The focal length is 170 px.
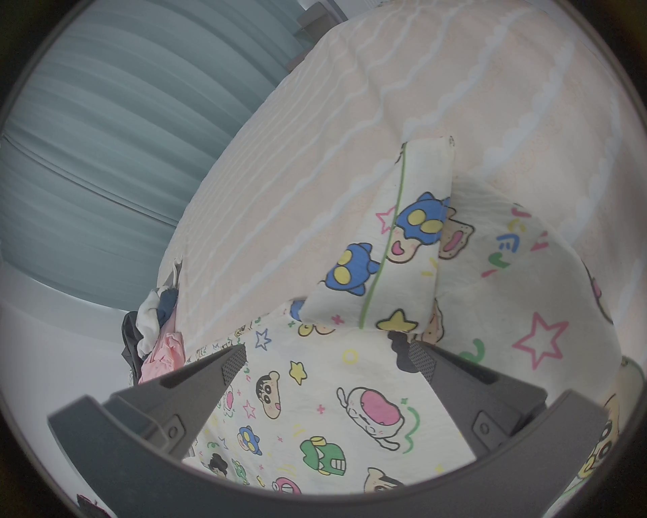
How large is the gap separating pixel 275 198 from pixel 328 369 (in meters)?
0.233

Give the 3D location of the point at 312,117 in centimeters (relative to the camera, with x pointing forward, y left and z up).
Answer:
(27.0, 2.0, 26.4)

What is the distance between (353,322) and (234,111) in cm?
130.3

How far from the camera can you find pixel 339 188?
0.579 feet

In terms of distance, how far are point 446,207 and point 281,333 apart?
175mm

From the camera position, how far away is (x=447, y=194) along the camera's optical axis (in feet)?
0.315

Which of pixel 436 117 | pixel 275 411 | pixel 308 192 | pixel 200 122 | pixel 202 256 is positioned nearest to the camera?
pixel 436 117

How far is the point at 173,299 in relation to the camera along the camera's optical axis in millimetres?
441

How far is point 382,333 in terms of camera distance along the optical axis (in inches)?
4.32

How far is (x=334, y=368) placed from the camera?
0.121 metres

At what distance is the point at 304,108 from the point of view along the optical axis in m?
0.308

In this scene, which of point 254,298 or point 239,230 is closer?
point 254,298

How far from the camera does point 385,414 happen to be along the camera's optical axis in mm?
88

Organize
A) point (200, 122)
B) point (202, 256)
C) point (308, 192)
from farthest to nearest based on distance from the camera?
point (200, 122)
point (202, 256)
point (308, 192)

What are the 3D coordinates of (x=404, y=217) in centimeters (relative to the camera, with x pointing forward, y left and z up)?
(11.9, -6.0, 3.1)

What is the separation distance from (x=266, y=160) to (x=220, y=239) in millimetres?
195

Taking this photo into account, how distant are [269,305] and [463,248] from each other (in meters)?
0.186

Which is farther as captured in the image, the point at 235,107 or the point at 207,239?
the point at 235,107

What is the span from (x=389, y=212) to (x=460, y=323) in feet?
0.310

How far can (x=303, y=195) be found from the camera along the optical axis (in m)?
0.213

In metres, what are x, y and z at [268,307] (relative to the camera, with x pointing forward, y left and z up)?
(0.191, 0.063, -0.055)

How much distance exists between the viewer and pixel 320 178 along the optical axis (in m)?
0.202

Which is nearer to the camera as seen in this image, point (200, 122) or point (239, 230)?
point (239, 230)
